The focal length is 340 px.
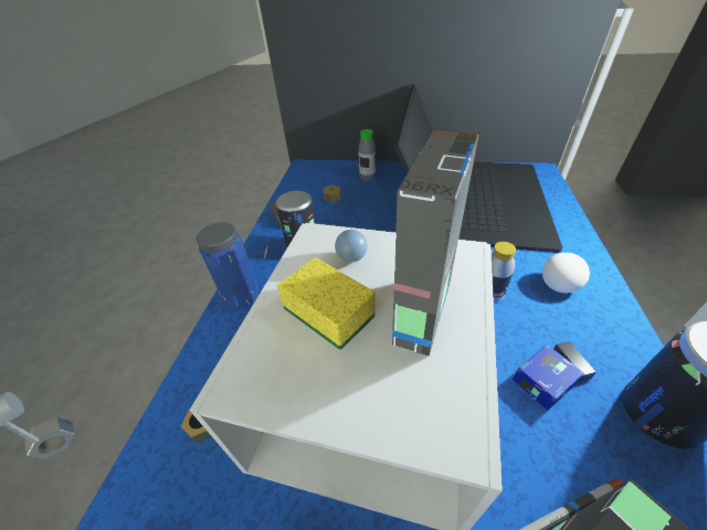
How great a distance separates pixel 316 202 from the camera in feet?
2.738

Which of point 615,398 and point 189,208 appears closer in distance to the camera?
point 615,398

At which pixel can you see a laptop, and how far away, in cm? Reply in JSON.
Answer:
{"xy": [492, 192], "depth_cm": 80.1}

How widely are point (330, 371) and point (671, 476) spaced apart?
403 millimetres

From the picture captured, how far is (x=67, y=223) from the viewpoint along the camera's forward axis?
1.944 meters

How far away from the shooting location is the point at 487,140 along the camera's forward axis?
35.26 inches

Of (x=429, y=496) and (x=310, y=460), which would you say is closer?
(x=429, y=496)

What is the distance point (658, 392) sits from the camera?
38.0 centimetres

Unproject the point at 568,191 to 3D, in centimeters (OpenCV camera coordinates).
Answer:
(50.5, -17.3, 80.8)

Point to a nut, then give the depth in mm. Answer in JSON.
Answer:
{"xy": [52, 444], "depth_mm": 173}

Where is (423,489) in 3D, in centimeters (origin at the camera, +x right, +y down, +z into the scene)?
(7.7, 24.8, 37.9)

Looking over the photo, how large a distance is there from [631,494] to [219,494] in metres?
0.392

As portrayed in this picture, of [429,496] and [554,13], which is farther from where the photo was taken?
[554,13]

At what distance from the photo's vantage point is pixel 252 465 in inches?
16.02

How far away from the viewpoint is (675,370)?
35.8cm

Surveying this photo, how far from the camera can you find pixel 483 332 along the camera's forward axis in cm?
33.6

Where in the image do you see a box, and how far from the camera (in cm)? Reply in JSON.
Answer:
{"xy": [547, 377], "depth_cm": 44.1}

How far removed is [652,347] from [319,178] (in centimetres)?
76.0

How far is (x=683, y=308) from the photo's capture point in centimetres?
128.1

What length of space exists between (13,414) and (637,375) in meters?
0.568
